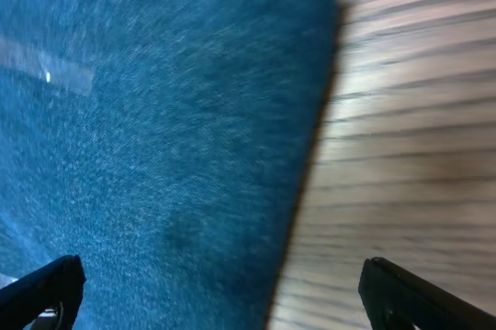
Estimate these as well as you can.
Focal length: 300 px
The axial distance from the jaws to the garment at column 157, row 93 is 0.04 m.
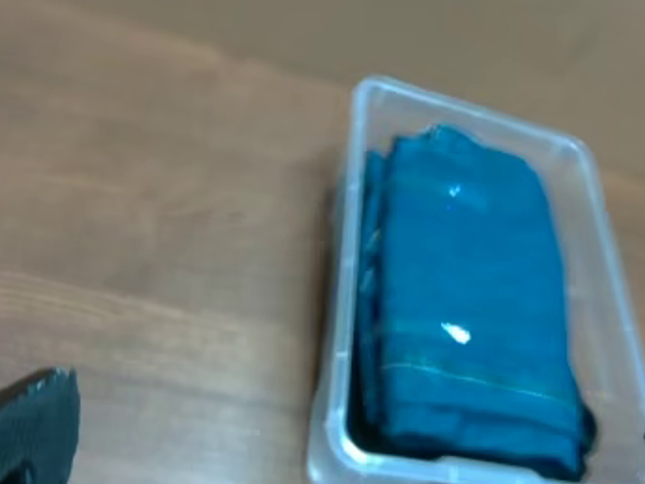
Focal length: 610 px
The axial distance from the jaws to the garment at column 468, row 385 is 0.28 m.
